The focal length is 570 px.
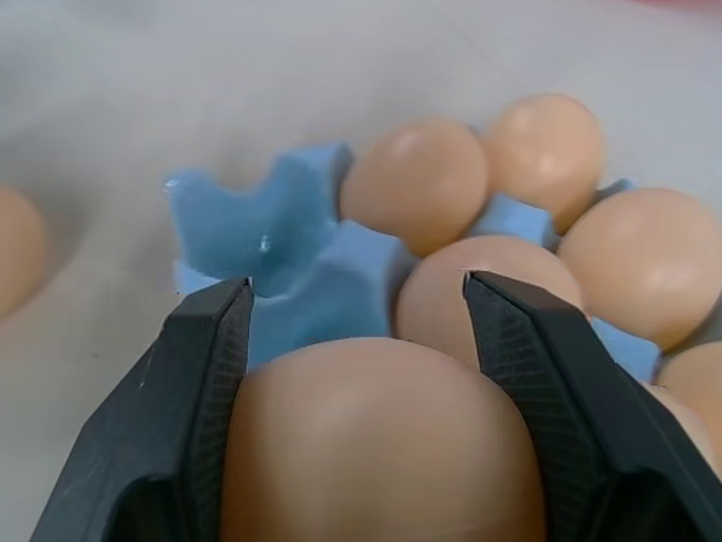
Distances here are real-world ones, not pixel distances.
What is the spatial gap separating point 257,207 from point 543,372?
126 mm

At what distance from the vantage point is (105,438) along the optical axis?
61 mm

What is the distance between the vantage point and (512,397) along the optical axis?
3.22 inches

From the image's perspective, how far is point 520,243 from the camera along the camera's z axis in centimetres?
14.0

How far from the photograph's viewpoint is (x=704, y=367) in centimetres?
13.1

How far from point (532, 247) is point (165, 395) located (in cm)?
10.1

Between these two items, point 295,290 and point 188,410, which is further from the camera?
point 295,290

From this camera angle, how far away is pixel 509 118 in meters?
0.185

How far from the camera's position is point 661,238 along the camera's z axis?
15.3cm

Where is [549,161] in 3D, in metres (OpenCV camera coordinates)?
(0.059, -0.034, 0.179)

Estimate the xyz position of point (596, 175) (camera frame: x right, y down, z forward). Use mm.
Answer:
(76, -31, 186)

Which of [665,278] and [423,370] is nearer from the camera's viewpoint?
[423,370]

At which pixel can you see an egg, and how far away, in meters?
(383, 463), 0.067 meters

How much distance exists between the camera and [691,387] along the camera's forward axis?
130 millimetres

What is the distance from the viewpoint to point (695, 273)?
0.153m
